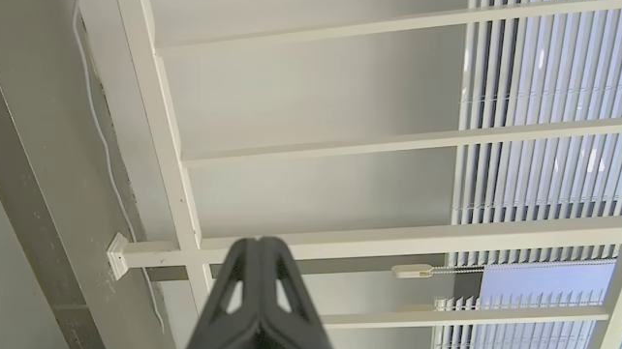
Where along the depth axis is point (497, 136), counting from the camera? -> 81.3 cm.
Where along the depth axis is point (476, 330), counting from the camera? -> 111.8 cm.
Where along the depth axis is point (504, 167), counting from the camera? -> 101.1 cm.
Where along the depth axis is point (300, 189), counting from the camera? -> 113.4 cm.
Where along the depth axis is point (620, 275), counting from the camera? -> 95.0 cm.
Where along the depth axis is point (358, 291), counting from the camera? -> 118.4 cm.
